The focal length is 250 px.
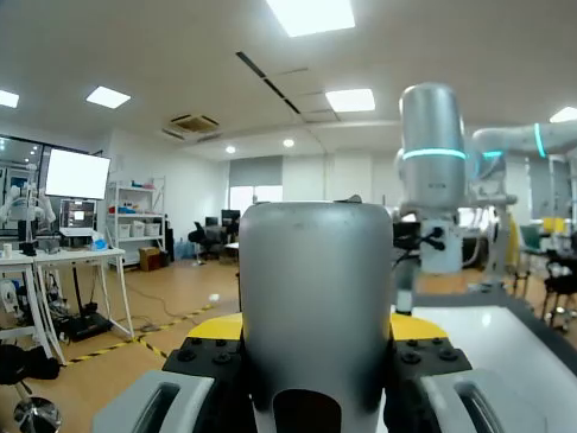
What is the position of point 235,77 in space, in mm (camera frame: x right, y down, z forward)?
(-666, -1610, 2593)

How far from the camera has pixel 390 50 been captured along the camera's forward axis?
1908 mm

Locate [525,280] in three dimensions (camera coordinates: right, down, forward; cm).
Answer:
(236.0, 69.8, 163.9)

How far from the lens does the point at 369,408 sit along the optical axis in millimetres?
70

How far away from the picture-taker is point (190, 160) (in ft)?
17.276

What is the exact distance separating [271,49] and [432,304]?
246.2cm

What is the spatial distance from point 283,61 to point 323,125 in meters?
1.799

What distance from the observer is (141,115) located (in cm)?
338.5

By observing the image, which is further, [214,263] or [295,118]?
[214,263]

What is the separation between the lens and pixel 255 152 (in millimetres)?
5406

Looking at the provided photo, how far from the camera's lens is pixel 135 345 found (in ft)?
4.989

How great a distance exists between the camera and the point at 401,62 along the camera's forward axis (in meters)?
2.070

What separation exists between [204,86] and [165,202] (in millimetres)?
2855

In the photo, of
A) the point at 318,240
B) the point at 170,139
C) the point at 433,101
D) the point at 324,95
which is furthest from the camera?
the point at 170,139

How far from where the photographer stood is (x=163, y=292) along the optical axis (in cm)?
288.2

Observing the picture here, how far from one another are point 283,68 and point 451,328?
2.760m

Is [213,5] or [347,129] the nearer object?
[213,5]
